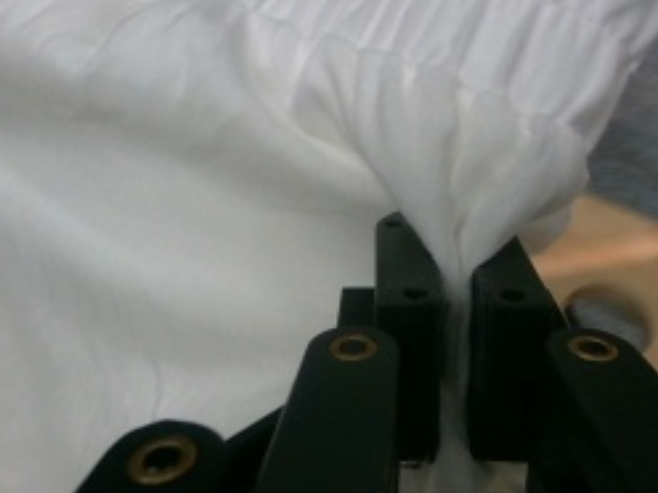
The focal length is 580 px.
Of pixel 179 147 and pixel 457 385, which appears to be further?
pixel 179 147

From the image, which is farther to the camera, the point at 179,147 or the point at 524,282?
the point at 179,147

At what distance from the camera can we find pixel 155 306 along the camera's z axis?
110 millimetres

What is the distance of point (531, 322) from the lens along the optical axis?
0.240 ft

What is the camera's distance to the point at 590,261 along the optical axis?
1.103 feet

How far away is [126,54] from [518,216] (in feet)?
0.28

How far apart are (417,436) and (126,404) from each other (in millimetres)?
55

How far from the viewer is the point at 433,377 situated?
0.08 m

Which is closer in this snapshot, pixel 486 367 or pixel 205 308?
pixel 486 367

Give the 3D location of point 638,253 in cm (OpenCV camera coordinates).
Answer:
(18.9, 0.4, 33.6)

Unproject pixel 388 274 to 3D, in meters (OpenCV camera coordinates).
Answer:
(0.009, 0.004, 0.082)

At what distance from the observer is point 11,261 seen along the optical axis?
4.75 inches

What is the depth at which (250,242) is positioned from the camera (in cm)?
10.9

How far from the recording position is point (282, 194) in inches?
4.24

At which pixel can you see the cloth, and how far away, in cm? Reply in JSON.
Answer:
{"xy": [218, 155], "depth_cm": 11.4}

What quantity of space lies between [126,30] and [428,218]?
3.16 inches

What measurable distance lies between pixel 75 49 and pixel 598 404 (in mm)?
122

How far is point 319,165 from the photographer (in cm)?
10.2
